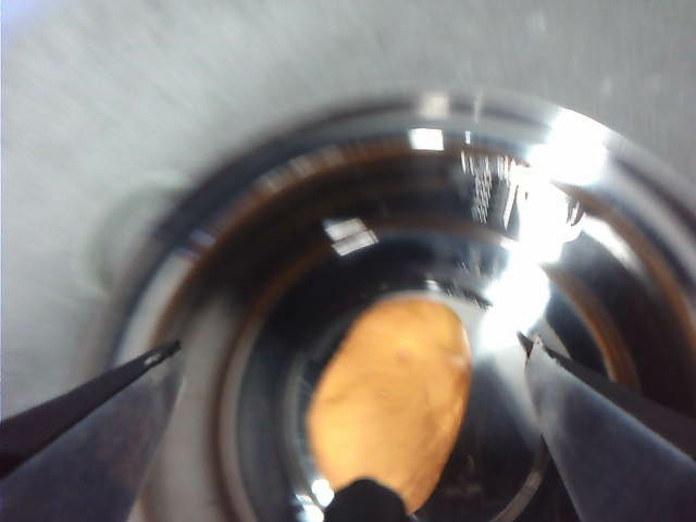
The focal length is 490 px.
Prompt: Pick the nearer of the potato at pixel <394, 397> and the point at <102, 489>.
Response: the point at <102, 489>

